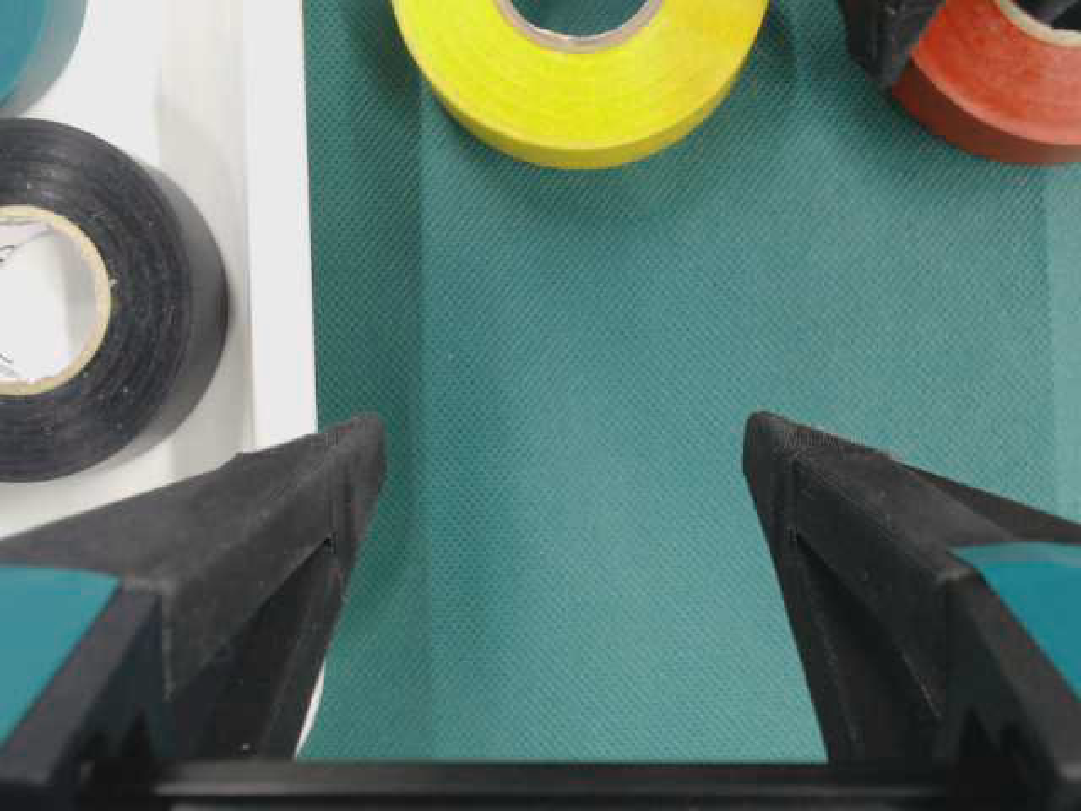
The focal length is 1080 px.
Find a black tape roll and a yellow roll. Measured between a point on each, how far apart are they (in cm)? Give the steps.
Black tape roll: pixel (147, 372), depth ≈ 20.1 cm
Yellow roll: pixel (568, 102), depth ≈ 20.5 cm
Offset across the image ≈ 9.4 cm
Depth offset = 20.5 − 20.1 = 0.4 cm
Straight-line distance = √(offset across the image² + depth offset²) = √(9.4² + 0.4²) = 9.4 cm
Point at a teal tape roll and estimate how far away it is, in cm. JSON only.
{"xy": [39, 29], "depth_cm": 19.9}
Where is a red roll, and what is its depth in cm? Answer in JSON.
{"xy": [992, 76], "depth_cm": 20.1}
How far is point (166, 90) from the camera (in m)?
0.22
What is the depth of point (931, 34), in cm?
20.0
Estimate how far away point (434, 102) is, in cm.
22.4
